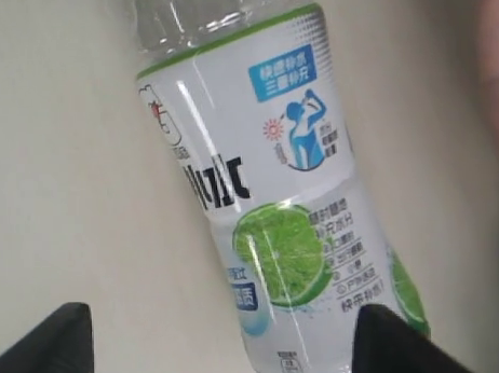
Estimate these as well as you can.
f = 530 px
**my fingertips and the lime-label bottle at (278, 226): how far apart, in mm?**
62mm.

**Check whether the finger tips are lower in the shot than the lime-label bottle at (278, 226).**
Yes.

